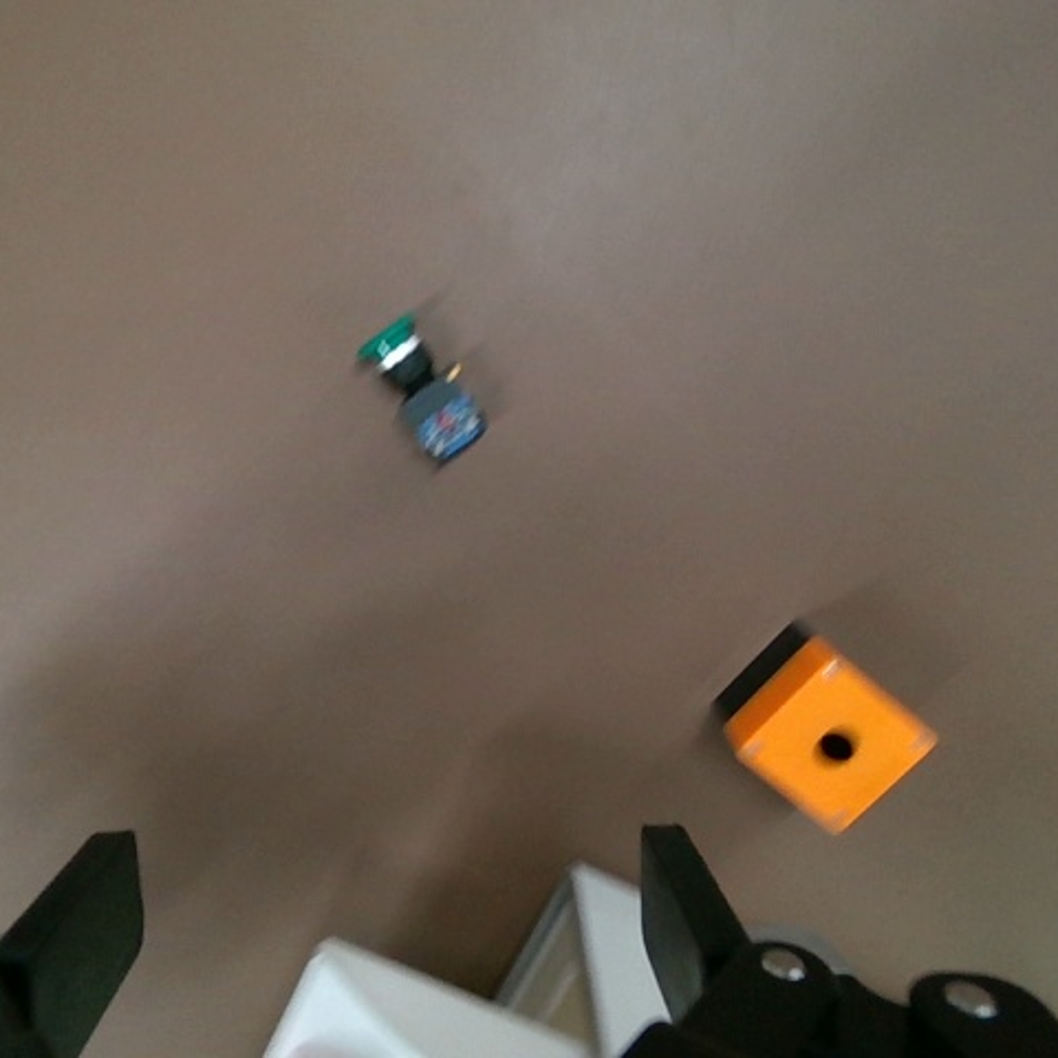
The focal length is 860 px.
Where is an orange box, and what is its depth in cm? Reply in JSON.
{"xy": [818, 728], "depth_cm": 45.9}
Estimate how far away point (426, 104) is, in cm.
45.7
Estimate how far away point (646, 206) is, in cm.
46.2
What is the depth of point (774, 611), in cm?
51.2
